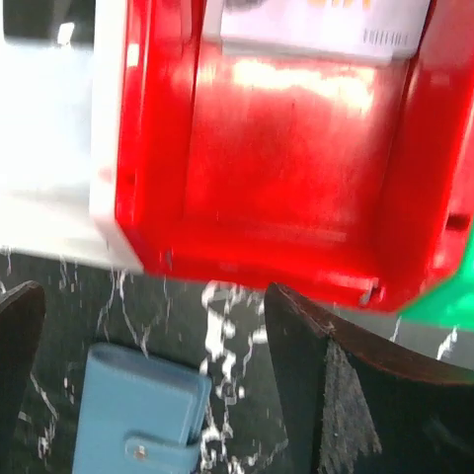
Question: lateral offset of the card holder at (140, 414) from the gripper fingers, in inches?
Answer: left 0.5in

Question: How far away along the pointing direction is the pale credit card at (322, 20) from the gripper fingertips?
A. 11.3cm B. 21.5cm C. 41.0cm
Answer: A

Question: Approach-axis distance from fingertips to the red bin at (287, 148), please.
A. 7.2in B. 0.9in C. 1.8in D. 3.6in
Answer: D

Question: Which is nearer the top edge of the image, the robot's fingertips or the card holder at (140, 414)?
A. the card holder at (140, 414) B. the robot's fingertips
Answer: B

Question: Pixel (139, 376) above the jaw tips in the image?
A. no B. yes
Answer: A

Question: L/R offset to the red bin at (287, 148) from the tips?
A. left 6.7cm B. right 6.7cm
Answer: B

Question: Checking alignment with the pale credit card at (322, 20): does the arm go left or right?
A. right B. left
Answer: A

